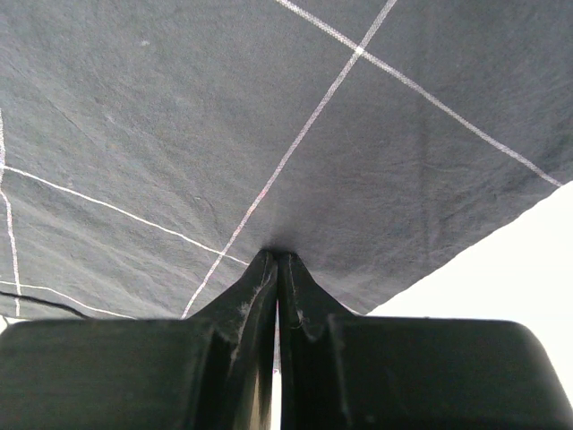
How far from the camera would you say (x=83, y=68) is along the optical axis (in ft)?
0.357

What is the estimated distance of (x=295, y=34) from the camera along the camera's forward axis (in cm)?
9.8

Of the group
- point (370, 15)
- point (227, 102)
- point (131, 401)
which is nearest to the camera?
point (131, 401)

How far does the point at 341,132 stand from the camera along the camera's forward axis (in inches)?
4.68

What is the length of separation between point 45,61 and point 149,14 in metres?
0.040

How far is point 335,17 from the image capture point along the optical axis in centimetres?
9.4

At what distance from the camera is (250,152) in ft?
0.417

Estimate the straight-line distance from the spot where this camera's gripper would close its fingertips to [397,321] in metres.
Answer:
0.117

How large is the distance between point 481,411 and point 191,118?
11.3 centimetres

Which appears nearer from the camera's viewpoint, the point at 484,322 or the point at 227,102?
the point at 484,322

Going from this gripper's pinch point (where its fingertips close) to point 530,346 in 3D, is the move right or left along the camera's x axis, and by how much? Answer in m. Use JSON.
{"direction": "right", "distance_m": 0.025}

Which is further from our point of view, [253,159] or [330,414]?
[253,159]

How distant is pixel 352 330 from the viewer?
3.3cm

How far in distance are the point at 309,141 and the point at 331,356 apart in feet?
0.321

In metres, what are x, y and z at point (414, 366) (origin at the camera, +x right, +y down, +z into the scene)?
(0.011, 0.013, 0.031)

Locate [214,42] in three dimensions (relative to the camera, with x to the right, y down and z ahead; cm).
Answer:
(-2.1, -5.0, 10.0)

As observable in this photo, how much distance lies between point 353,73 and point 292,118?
2.4 cm

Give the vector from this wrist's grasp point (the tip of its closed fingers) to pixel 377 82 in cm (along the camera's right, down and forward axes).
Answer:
(3.0, -5.9, -4.3)

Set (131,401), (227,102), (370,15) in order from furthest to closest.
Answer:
1. (227,102)
2. (370,15)
3. (131,401)

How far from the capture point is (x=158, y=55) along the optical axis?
0.104 meters

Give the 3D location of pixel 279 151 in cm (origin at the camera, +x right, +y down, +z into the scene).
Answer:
(-0.2, -2.3, 12.6)

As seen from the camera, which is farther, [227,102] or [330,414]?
[227,102]

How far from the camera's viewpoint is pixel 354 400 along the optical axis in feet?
0.095

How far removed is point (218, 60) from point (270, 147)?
0.034 metres

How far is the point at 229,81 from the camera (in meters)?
0.108

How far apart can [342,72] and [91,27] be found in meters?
0.073
